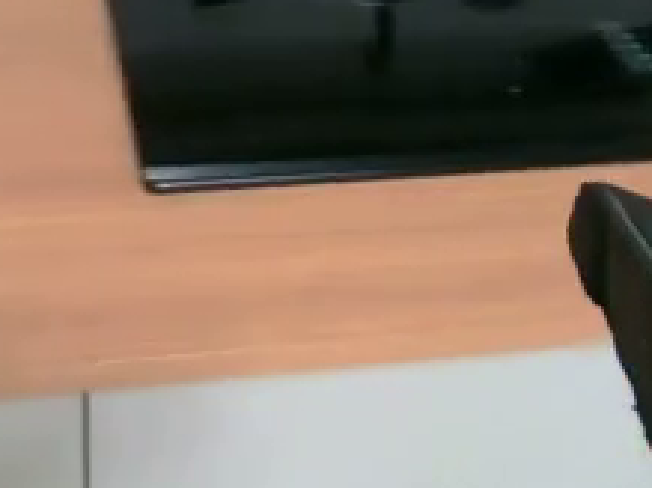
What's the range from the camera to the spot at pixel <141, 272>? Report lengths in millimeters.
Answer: ~422 millimeters
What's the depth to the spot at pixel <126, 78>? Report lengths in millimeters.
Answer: ~501 millimeters
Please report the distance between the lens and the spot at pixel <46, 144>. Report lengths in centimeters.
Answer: ~46.1 centimeters
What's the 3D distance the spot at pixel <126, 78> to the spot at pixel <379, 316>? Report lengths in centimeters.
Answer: ~18.6 centimeters
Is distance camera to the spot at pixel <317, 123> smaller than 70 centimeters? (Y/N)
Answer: Y
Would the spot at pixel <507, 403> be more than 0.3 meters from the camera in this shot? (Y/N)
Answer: Y
